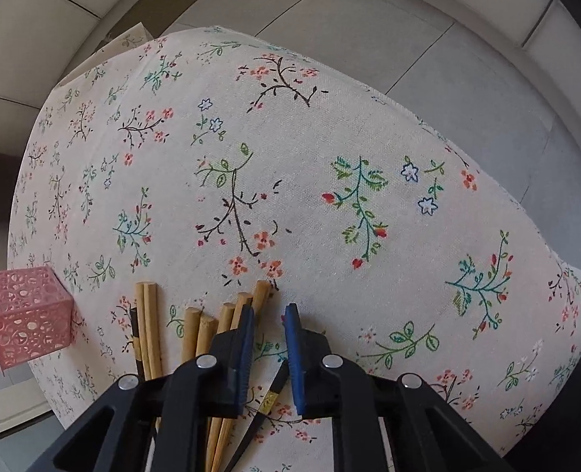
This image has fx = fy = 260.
I need the actual distance from the point at [137, 203] to the point at [121, 258], not the on-screen one. Reply in plain English. The point at [137, 203] and the point at [121, 258] sit about 43 mm from each other.
Which is nearer in depth, the point at [137, 203] or the point at [216, 351]? Reply in plain English. Of the point at [137, 203] and the point at [216, 351], nearest the camera position is the point at [216, 351].
What's the camera's distance to the point at [147, 324]? Reply in plain English. The depth of the point at [147, 324] is 143 mm.
